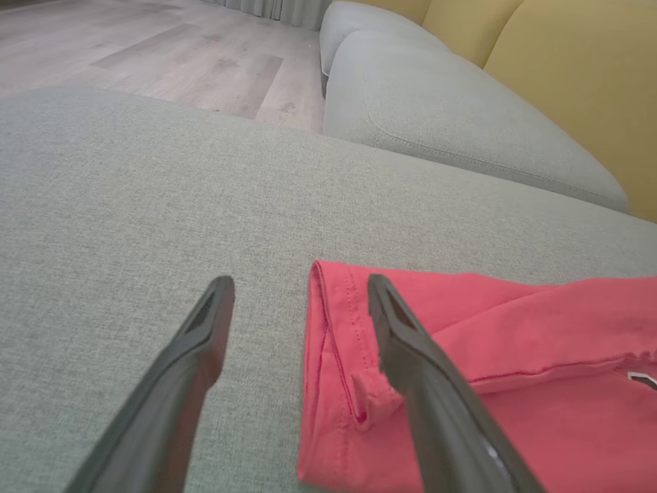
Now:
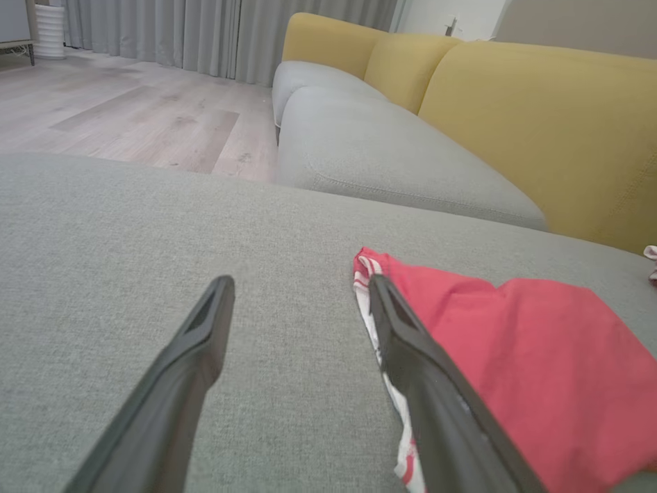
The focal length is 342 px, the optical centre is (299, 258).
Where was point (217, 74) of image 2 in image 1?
[261, 14]
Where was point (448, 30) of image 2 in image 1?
out of view
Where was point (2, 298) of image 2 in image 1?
[49, 254]
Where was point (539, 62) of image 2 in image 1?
[643, 16]
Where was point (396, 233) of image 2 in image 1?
[484, 206]
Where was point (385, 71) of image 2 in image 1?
[448, 17]
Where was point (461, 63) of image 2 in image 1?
[543, 12]
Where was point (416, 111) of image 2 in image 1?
[482, 65]
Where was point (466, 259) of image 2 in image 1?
[566, 245]
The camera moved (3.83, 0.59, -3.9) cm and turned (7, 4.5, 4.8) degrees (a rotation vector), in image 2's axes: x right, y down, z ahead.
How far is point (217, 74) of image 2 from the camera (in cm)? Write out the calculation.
In image 1: (261, 14)
Lens distortion: small
With the camera's turn undone = (261, 14) rotated by (-7, -4.5, -4.8) degrees = (220, 74)
Parallax in x = 220 − 217 = 3 px, too small to triangulate
Depth ≈ 326.6 cm
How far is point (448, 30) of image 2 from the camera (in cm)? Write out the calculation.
In image 1: out of view, so can't triangulate
Depth ≈ 201.7 cm
